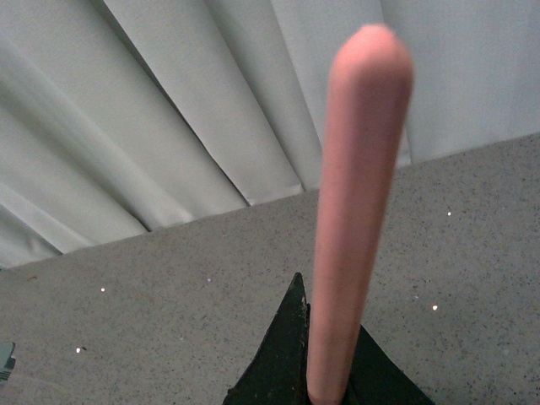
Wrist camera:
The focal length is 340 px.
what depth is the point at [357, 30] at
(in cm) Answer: About 28.5 centimeters from the camera.
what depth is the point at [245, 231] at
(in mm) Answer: It's about 455 millimeters away.
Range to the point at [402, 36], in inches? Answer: 12.6 inches.
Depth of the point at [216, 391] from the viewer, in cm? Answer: 33.7 centimeters, roughly.
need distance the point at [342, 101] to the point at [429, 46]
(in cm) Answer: Just about 35.0 centimeters.
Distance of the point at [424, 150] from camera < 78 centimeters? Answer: yes
